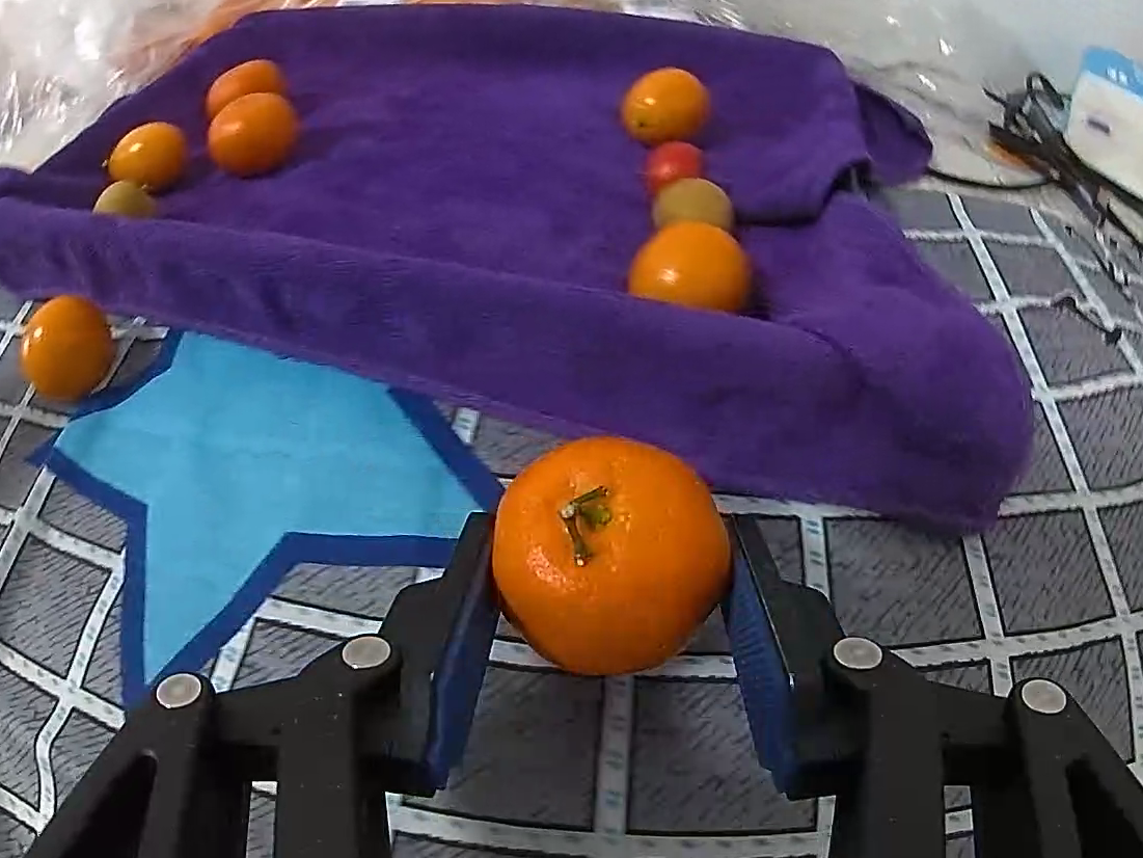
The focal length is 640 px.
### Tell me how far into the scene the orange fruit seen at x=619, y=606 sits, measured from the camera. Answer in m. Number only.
0.091

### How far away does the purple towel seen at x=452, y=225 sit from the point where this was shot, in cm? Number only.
20.7

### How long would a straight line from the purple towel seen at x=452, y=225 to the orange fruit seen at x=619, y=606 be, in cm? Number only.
15.3

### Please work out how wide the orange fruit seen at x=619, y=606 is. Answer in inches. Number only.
1.5

